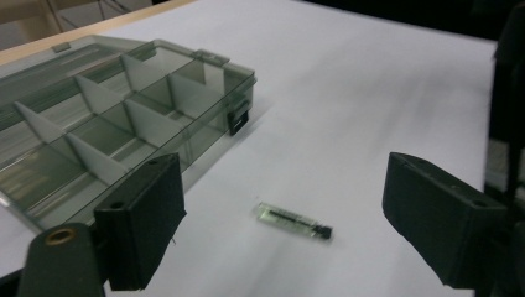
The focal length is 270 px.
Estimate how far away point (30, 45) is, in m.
0.40
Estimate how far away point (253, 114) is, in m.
0.27
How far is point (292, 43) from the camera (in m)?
0.40
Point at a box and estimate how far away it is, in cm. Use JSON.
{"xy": [93, 124], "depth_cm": 19.6}
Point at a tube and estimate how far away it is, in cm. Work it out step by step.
Position in the image: (294, 219)
Endpoints: (256, 210), (331, 235)
Apparent size = sqrt((331 - 256)**2 + (235 - 210)**2) = 79 px
Actual size ~ 5.3 cm
Distance from the camera = focal length * actual size / apparent size = 270 * 5.3 / 79 = 18.1 cm
